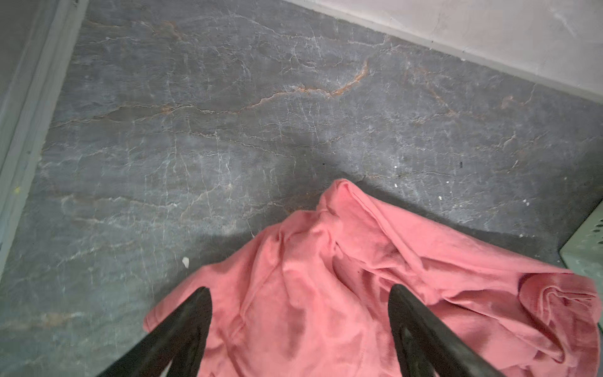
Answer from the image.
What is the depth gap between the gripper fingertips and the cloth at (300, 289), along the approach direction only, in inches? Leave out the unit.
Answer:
2.5
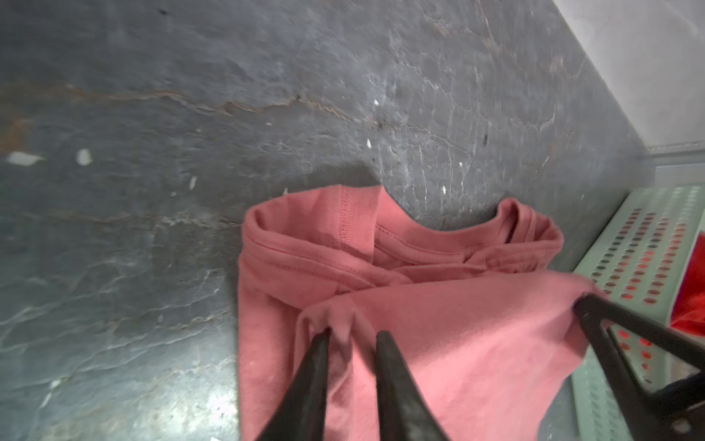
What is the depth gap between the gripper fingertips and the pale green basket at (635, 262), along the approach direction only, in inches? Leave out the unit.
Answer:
6.4
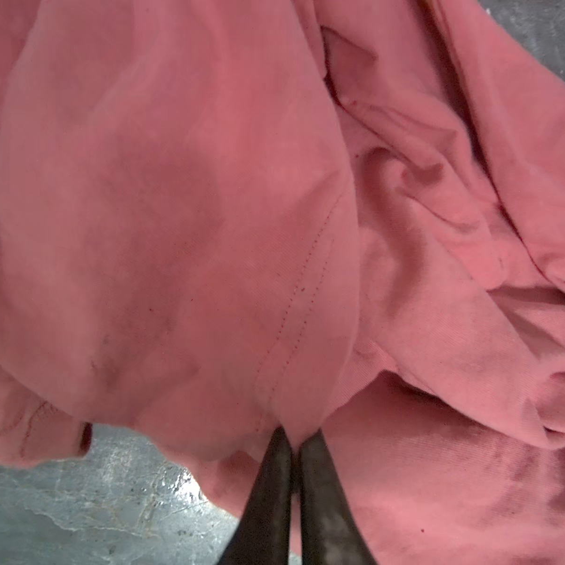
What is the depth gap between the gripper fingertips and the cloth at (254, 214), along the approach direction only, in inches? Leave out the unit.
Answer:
1.7
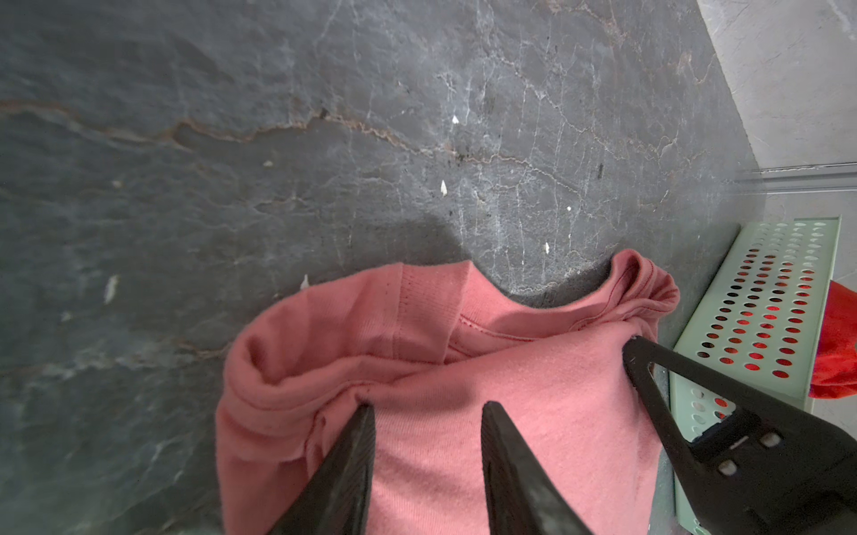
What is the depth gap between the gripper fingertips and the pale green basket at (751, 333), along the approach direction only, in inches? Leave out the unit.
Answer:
5.8
